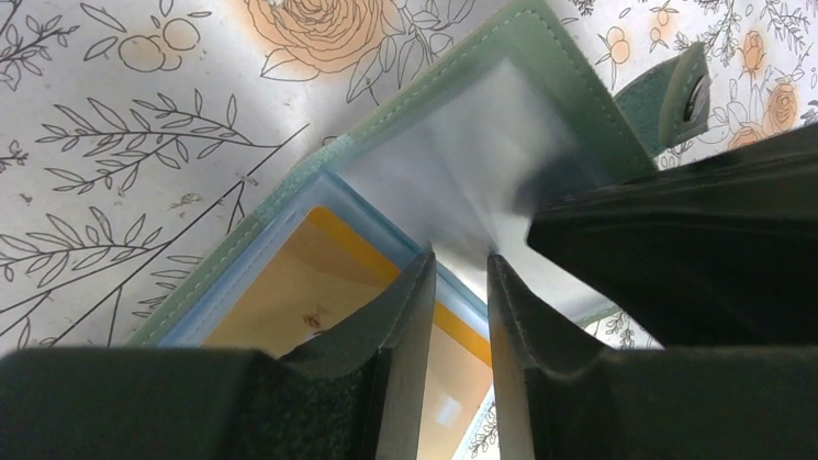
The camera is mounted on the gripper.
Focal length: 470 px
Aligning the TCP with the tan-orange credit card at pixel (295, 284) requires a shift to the left.
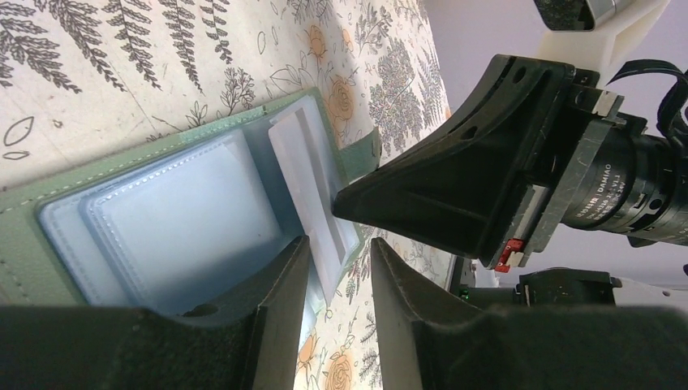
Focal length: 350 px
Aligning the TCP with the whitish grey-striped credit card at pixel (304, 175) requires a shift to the left.
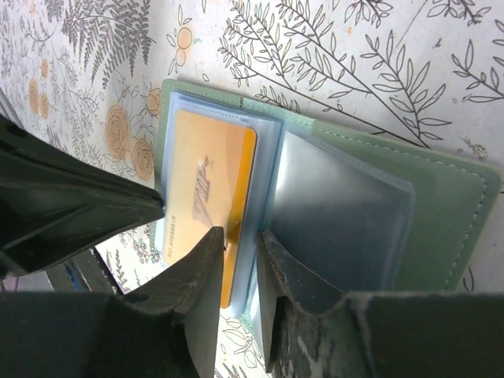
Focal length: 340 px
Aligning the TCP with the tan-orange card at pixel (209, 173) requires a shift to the left.
